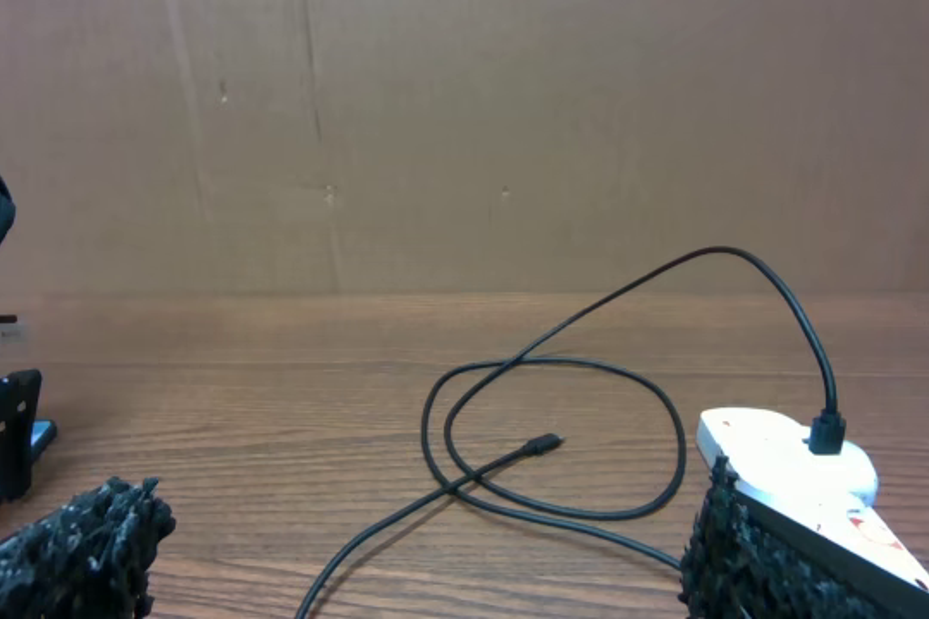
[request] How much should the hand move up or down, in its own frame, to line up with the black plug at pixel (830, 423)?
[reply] Down: 9.9cm
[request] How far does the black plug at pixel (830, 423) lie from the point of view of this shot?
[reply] 28.0cm
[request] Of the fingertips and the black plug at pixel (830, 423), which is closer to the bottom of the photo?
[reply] The fingertips
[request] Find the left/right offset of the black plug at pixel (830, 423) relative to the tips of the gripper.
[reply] Right: 20.2cm
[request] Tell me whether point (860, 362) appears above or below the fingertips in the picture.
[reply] Above
